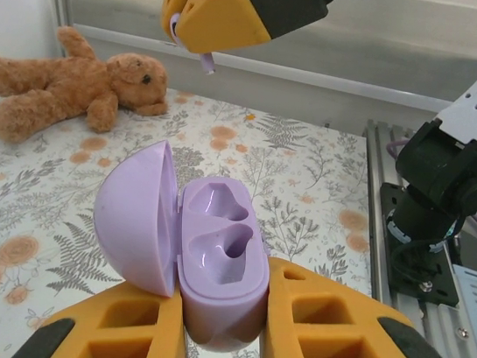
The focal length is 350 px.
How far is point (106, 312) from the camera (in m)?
0.071
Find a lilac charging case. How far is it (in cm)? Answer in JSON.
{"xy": [156, 236], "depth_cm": 6.8}
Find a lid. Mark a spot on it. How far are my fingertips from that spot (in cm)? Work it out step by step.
Where the fingertips would meet: at (224, 279), depth ~ 9.3 cm
Lid: at (135, 212), depth ~ 7.1 cm
Ahead = object depth - fingertip depth = 7.1 - 9.3 = -2.2 cm
Right of the fingertips ~ -1.9 cm
Down from the fingertips ~ -2.2 cm
Distance = sqrt(ahead**2 + right**2 + down**2) = sqrt((-2.2)**2 + (-1.9)**2 + (-2.2)**2) = 3.6 cm
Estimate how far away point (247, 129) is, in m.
0.640
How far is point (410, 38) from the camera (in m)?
0.672
